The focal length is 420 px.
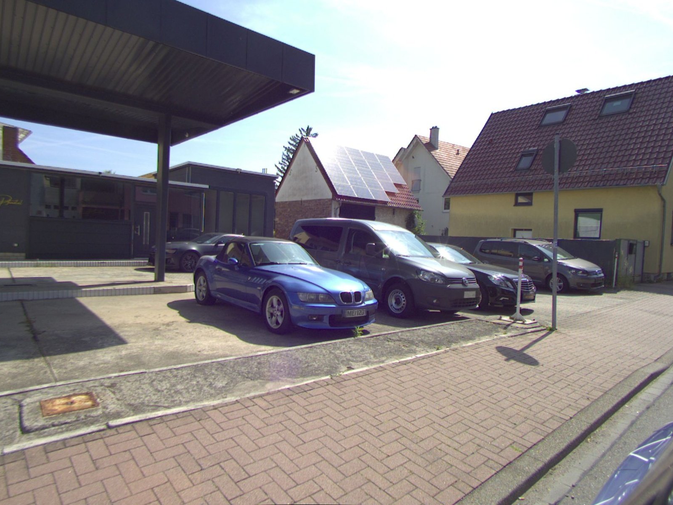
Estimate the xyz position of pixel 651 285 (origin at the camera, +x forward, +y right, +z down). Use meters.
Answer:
(15.51, 11.01, 1.10)

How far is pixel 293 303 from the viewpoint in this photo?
5.16m

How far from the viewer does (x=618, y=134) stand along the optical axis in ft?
64.1

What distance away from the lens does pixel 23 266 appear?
11.9m

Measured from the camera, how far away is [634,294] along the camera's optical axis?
43.9 ft

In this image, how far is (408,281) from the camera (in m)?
6.78

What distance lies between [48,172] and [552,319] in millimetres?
14730

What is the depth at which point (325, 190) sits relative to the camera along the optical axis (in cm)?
2502

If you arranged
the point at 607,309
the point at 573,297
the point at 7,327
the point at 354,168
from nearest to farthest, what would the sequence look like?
the point at 7,327 → the point at 607,309 → the point at 573,297 → the point at 354,168

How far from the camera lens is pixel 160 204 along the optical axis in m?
18.1

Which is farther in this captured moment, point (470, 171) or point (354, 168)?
point (354, 168)

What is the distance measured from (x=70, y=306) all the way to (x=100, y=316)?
1111 mm

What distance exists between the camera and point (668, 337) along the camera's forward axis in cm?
748

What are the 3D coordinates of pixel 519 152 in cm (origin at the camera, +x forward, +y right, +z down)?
(2253, 953, -503)

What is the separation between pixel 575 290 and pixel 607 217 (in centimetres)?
570

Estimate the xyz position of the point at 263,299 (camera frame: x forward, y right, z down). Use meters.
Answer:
(5.19, -0.92, 0.56)

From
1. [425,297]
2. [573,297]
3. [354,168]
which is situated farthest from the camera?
[354,168]

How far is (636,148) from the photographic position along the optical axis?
1845 centimetres

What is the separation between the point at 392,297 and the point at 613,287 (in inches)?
442

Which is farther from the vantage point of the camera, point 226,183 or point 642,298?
point 226,183

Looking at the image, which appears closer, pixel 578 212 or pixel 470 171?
pixel 578 212

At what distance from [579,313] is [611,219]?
10904 millimetres

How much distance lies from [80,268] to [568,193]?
19489mm
